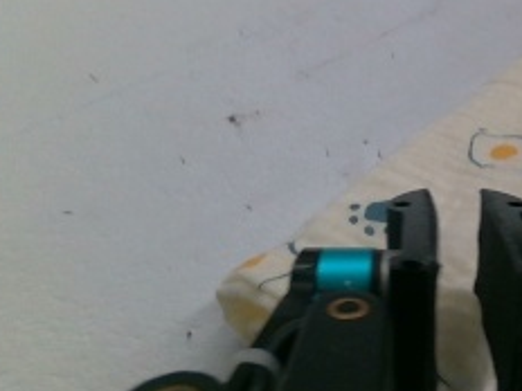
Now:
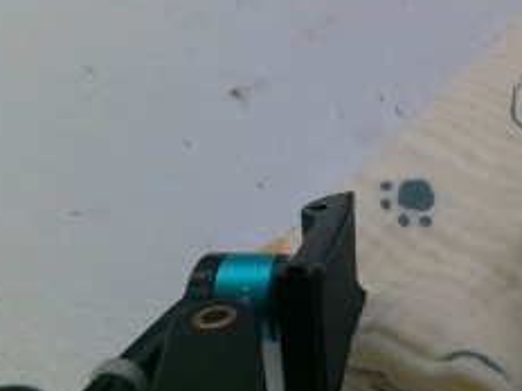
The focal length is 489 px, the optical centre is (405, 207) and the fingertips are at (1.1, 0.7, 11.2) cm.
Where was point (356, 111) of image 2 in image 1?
[342, 150]
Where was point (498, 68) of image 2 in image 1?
[458, 122]
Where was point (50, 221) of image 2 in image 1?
[42, 217]
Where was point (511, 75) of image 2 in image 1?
[470, 127]
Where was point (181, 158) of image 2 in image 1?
[175, 173]
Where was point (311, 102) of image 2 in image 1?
[302, 136]
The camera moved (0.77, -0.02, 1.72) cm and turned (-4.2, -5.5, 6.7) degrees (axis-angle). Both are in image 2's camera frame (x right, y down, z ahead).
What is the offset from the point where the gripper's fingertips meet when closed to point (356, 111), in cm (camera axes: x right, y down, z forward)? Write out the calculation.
Same point in image 1: (342, 150)
Lens distortion: small
Corrected for the turn = (342, 150) rotated by (4.2, 5.5, -6.7) degrees = (380, 119)
Shift in x = 380 − 356 = 24 px
Pixels from centre = 380 − 405 = -25 px
Depth = (focal length × move right − pixels from centre × move ahead) / shift = (489 × 0.77 − (-25) × 1.72) / 24 = (376.53 − (-43)) / 24 = 419.53 / 24 = 17.5 cm
Right of the camera = (x − centre x) × depth / focal length = (356 − 405) × 17.5 / 489 = -1.8 cm
Down from the camera = (y − centre y) × depth / focal length = (111 − 207) × 17.5 / 489 = -3.4 cm
Offset = (right, down, depth) − fingertips = (-1.8, -3.4, 17.5) − (1.1, 0.7, 11.2) = (-2.9, -4.1, 6.3) cm
Would the fingertips close on that exact spot? no
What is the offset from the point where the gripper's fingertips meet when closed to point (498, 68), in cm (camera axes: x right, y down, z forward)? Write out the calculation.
Same point in image 1: (458, 122)
Lens distortion: small
Corrected for the turn = (458, 122) rotated by (4.2, 5.5, -6.7) degrees = (495, 74)
Shift in y = 74 − 68 = 6 px, too small to triangulate
Estimated depth ≈ 16.5 cm
Right of the camera = (x − centre x) × depth / focal length = (498 − 405) × 16.5 / 489 = 3.1 cm
Down from the camera = (y − centre y) × depth / focal length = (68 − 207) × 16.5 / 489 = -4.7 cm
Offset = (right, down, depth) − fingertips = (3.1, -4.7, 16.5) − (1.1, 0.7, 11.2) = (2.0, -5.4, 5.3) cm
Would the fingertips close on that exact spot? no
